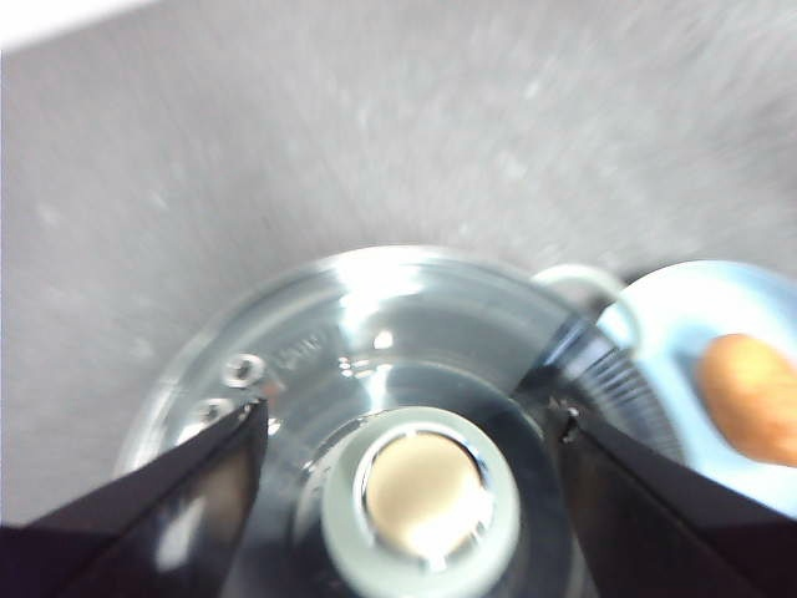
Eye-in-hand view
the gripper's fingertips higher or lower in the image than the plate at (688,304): Lower.
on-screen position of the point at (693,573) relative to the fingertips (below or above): Below.
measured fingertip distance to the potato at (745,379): 0.302 metres.
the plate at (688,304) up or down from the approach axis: Down.
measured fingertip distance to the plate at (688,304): 0.361 metres.
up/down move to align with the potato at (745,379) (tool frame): Down 0.097 metres.
